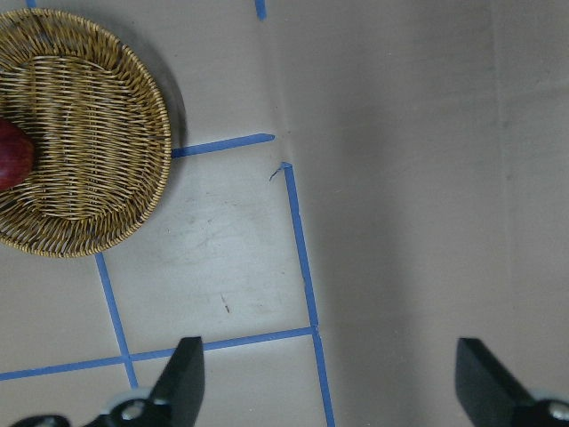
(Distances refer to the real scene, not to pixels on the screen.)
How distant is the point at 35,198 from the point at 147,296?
0.166 metres

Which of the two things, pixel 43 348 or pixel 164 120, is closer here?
pixel 164 120

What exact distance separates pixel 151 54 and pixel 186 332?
32.0 centimetres

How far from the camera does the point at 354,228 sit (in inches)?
18.65

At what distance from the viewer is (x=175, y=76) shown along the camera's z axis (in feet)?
1.451

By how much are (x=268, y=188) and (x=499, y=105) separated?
267 mm

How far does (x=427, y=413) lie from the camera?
52.1 cm

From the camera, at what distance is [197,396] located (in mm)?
140

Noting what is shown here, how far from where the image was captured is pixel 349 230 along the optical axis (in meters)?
0.474

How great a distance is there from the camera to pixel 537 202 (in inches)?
18.37

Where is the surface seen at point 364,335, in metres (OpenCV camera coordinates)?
(0.093, 0.150, 0.500)

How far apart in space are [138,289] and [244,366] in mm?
159

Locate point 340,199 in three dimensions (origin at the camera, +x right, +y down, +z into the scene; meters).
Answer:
(0.060, -0.015, 0.468)

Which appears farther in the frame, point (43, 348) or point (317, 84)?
point (43, 348)

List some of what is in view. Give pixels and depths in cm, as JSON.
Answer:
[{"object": "dark apple", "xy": [12, 156], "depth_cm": 40.4}, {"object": "basket", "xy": [90, 132], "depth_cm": 44.6}]

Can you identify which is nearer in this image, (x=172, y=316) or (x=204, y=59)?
(x=204, y=59)

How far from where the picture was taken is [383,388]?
1.685 feet

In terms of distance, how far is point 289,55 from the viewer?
438 mm
